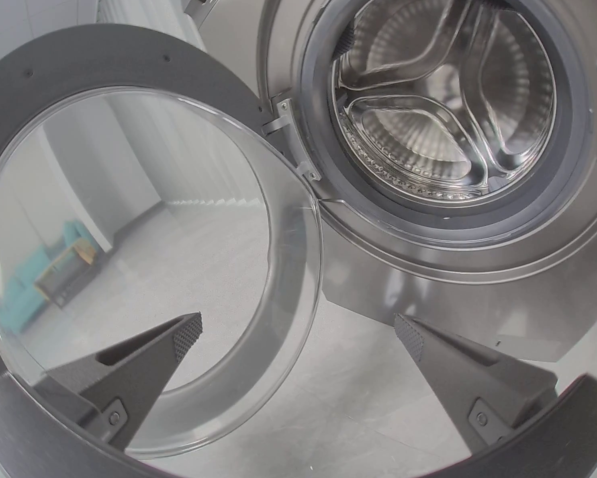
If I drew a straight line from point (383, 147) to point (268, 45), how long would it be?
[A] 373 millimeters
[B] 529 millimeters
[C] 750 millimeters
[A] 373 millimeters

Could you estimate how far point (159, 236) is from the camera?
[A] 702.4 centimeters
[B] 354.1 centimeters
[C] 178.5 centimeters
[C] 178.5 centimeters

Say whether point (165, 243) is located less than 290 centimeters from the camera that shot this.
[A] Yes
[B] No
[A] Yes

